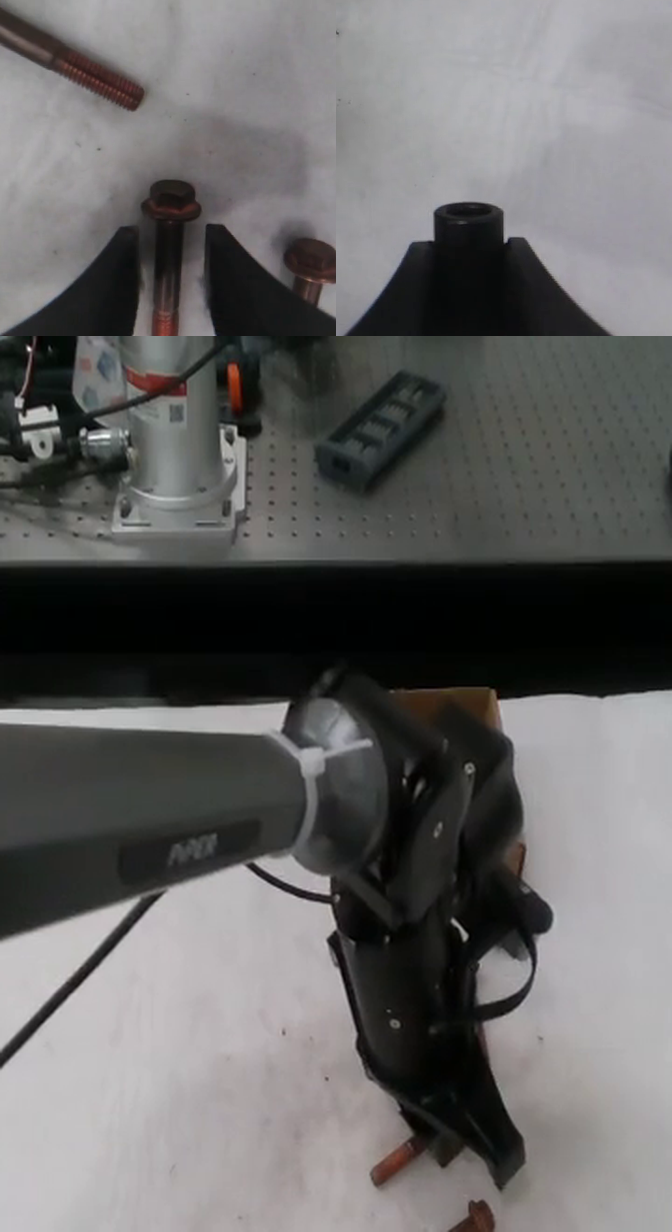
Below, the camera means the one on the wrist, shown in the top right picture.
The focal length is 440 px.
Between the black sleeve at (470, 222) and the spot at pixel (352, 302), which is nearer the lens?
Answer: The black sleeve at (470, 222) is in front.
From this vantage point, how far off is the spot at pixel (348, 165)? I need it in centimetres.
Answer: Looks like 25.6 cm.
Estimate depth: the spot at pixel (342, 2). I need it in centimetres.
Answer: Somewhere near 26.4 cm.
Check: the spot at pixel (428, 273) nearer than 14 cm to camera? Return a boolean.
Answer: true
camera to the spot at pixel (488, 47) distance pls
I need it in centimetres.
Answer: The spot at pixel (488, 47) sits about 27.5 cm away.
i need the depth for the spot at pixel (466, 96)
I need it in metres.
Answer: 0.270 m from the camera.
